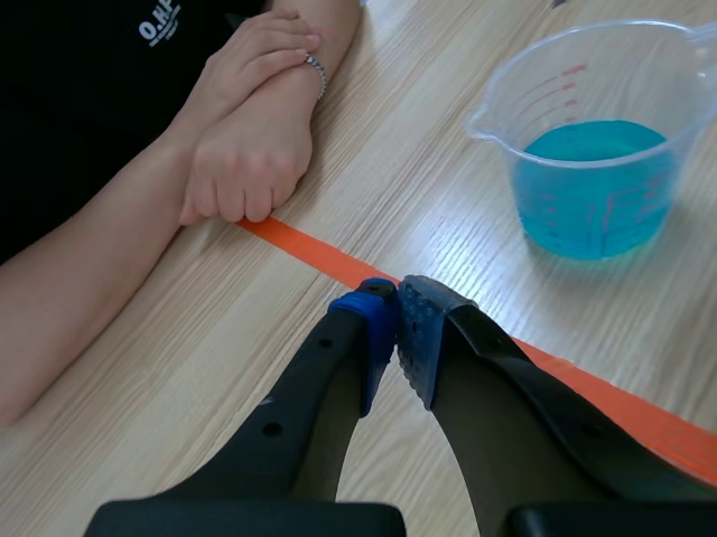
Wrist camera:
Depth of pixel [486, 94] from the viewer?
[A] 0.212 meters [B] 0.439 meters
A
The cup at [594, 134] is how far from the camera?
[A] 0.064 meters [B] 0.246 meters [C] 0.157 meters [D] 0.101 meters
B
Give me the depth of pixel [83, 418].
[A] 0.323 meters [B] 0.601 meters
A
I'd like to know which is nearer the camera: pixel [147, 366] or pixel [687, 114].
[A] pixel [147, 366] [B] pixel [687, 114]
B
For the log: distance between pixel [687, 114] and the cup at [594, 134]?
[A] 0.036 meters [B] 0.025 meters [C] 0.051 meters
C
At what distance from the camera does pixel [71, 335] appear?
[A] 1.786 meters [B] 0.589 meters [C] 1.025 meters [D] 0.338 meters
D
is pixel [620, 178] nearer to camera compared to pixel [48, 490]
[A] No [B] Yes
B
